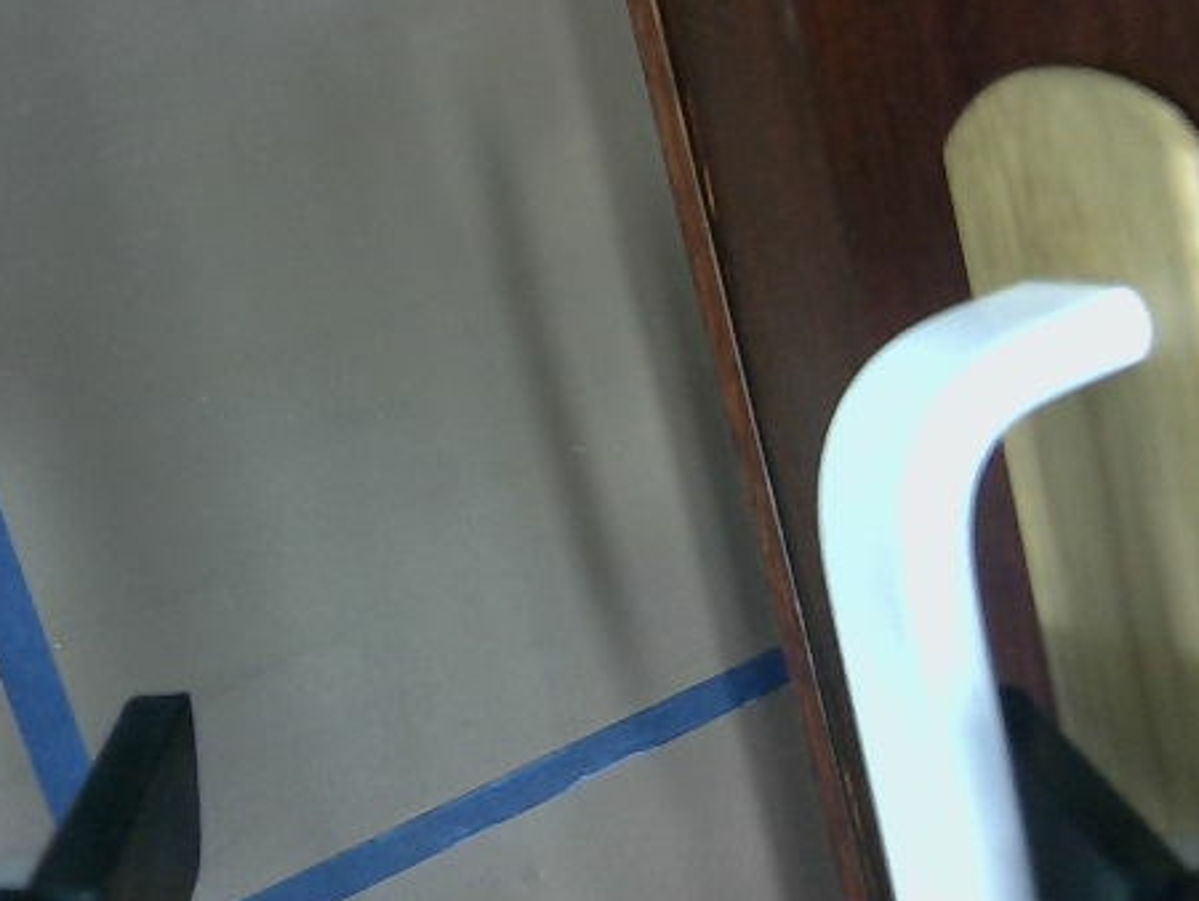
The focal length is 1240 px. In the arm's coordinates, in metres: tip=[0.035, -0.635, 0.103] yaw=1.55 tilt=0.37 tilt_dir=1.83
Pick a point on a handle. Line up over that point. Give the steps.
Handle: at (925, 563)
Where the gripper would land: (353, 543)
Gap right in the image ≈ 0.020 m
Gap up in the image ≈ 0.028 m
Image right, in the arm's axes = (cos(yaw), sin(yaw)) = (cos(1.55), sin(1.55)) = (0.021, 1.000)
Image up, in the arm's axes = (-sin(yaw), cos(yaw)) = (-1.000, 0.021)
Move = gap right · image right + gap up · image up = 0.020 · (0.021, 1.000) + 0.028 · (-1.000, 0.021) = (-0.028, 0.021) m
Target = tip + move = (0.035, -0.635) + (-0.028, 0.021) = (0.007, -0.614) m
Length of the move = √((-0.028)² + 0.021²) = 0.035 m
Lined up already (within 0.02 m)? 0.035 ≥ 0.02, so no
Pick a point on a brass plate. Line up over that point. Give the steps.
Brass plate: at (1125, 433)
Where the gripper would land: (353, 543)
Gap right in the image ≈ 0.050 m
Gap up in the image ≈ 0.039 m
Image right, in the arm's axes = (cos(yaw), sin(yaw)) = (cos(1.55), sin(1.55)) = (0.021, 1.000)
Image up, in the arm's axes = (-sin(yaw), cos(yaw)) = (-1.000, 0.021)
Move = gap right · image right + gap up · image up = 0.050 · (0.021, 1.000) + 0.039 · (-1.000, 0.021) = (-0.038, 0.051) m
Target = tip + move = (0.035, -0.635) + (-0.038, 0.051) = (-0.003, -0.584) m
Length of the move = √((-0.038)² + 0.051²) = 0.064 m
Lined up already (within 0.02 m)? 0.064 ≥ 0.02, so no
